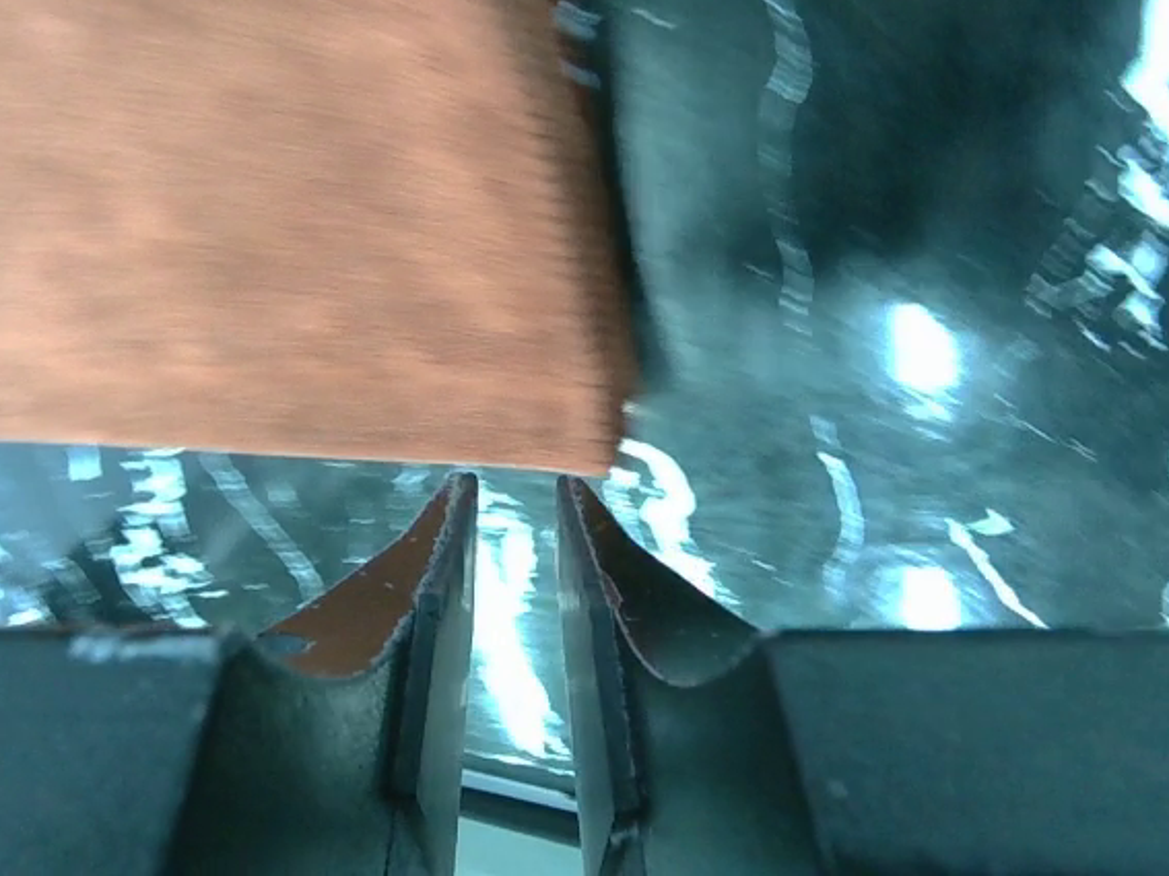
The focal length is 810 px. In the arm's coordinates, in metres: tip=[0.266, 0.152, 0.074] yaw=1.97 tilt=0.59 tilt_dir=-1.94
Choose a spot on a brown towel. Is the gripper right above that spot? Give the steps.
Brown towel: pixel (223, 163)
Going straight down, the gripper lands at: (602, 391)
Gap right in the picture ≈ -0.098 m
Gap up in the picture ≈ 0.046 m
Picture right, in the arm's axes = (cos(yaw), sin(yaw)) = (cos(1.97), sin(1.97)) = (-0.389, 0.921)
Picture up, in the arm's axes = (-sin(yaw), cos(yaw)) = (-0.921, -0.389)
Move = gap right · picture right + gap up · picture up = -0.098 · (-0.389, 0.921) + 0.046 · (-0.921, -0.389) = (-0.004, -0.108) m
Goal = tip + move = (0.266, 0.152) + (-0.004, -0.108) = (0.262, 0.044) m
Distance to move = √((-0.004)² + (-0.108)²) = 0.108 m
Lined up (within 0.02 m)? 0.108 ≥ 0.02, so no
